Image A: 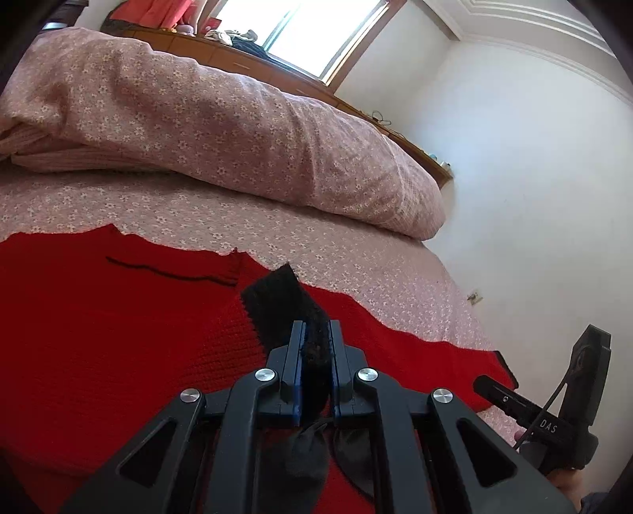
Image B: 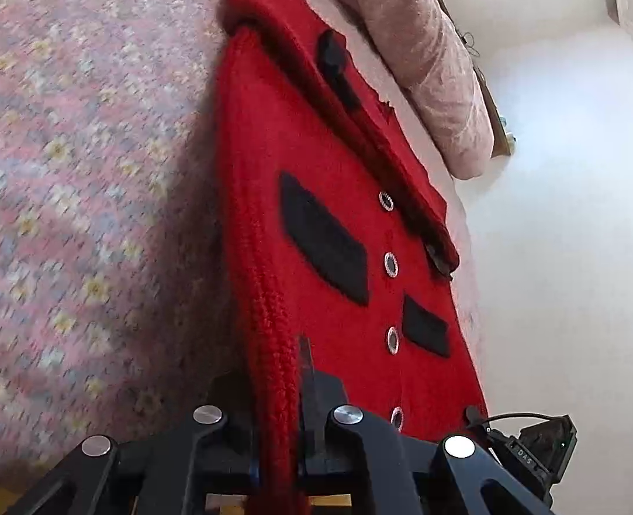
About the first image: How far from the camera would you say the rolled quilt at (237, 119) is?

about 25.5 cm

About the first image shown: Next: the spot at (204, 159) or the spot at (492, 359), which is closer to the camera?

the spot at (204, 159)

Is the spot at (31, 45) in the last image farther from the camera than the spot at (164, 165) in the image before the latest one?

no

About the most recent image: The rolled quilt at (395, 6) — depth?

about 49.8 cm

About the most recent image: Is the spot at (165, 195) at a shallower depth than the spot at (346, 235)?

yes

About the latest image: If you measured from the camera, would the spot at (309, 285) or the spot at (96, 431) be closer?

the spot at (96, 431)

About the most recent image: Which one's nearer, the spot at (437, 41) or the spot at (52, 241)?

the spot at (52, 241)

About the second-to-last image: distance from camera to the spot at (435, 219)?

about 65.6 cm

